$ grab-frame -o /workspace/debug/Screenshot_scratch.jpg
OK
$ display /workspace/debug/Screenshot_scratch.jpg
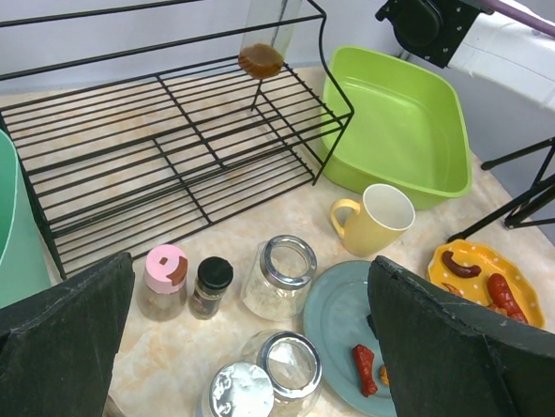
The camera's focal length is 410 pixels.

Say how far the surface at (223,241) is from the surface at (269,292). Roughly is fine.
Somewhere around 14cm.
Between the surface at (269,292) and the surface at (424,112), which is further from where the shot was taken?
The farther one is the surface at (424,112).
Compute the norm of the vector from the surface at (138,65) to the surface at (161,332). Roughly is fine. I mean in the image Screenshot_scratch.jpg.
Around 51cm, point to point.
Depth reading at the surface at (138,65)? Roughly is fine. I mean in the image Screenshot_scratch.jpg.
The camera is 75cm from the surface at (138,65).
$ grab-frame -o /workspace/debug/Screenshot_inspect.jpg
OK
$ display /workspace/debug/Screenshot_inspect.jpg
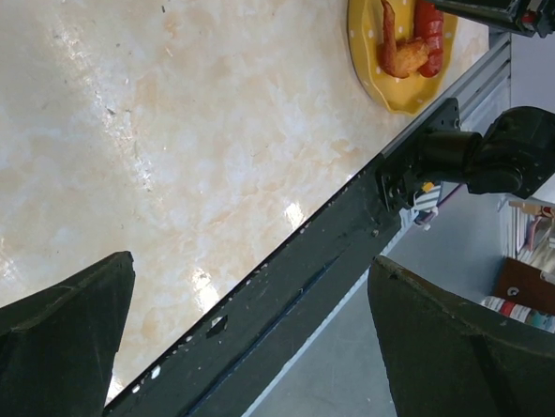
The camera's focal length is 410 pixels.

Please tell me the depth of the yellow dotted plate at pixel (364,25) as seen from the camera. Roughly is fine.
Around 39cm.
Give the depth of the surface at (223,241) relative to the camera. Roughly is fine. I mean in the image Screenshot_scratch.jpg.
Roughly 60cm from the viewpoint.
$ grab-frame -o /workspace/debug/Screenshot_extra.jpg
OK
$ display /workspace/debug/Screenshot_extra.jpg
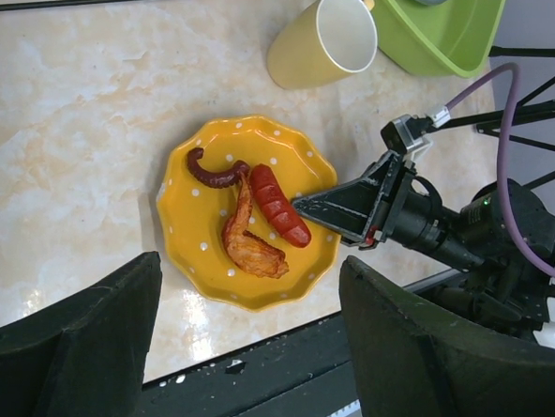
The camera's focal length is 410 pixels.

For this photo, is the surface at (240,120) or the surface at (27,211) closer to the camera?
It looks like the surface at (27,211) is nearer.
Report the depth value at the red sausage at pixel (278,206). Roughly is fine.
Its depth is about 40cm.
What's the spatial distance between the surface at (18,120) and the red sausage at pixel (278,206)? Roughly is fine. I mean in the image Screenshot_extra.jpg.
About 24cm.
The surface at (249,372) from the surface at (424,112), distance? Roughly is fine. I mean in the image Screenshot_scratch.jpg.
Just about 74cm.
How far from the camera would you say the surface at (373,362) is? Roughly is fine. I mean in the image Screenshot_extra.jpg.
Its depth is about 11cm.
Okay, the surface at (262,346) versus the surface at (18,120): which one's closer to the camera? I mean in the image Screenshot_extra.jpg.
It looks like the surface at (18,120) is nearer.
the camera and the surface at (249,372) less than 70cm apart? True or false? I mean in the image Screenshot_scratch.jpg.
True
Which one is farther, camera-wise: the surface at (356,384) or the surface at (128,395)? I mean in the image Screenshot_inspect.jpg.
The farther one is the surface at (356,384).
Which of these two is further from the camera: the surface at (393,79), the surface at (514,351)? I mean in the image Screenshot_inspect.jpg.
The surface at (393,79), it's more distant.
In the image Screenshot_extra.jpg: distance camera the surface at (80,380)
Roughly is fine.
The depth is 8cm.
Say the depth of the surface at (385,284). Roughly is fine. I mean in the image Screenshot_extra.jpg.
About 11cm.
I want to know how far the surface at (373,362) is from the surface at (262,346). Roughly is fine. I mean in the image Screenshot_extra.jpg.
Straight line: 36cm.
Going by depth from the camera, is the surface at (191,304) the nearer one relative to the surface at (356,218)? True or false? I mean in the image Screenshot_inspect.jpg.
True
